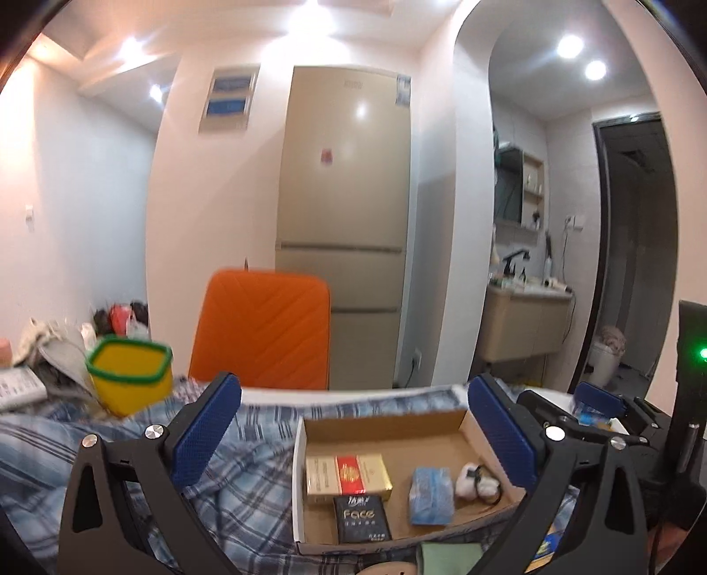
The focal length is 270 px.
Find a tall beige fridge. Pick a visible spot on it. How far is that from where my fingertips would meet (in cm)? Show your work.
Where the fingertips would meet: pixel (352, 366), depth ≈ 13.1 cm
Tall beige fridge: pixel (344, 172), depth ≈ 96.9 cm
Ahead = object depth - fingertip depth = 96.9 - 13.1 = 83.8 cm
Right of the fingertips ≈ -2.9 cm
Down from the fingertips ≈ -50.5 cm
Distance = √(ahead² + right² + down²) = √(83.8² + (-2.9)² + (-50.5)²) = 97.9 cm
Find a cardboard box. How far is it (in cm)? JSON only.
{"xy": [450, 440], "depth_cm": 33.2}
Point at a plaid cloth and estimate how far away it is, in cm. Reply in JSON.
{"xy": [241, 498], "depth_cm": 21.1}
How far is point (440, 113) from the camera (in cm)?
119.0
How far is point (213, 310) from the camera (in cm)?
63.2
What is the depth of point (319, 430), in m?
0.32
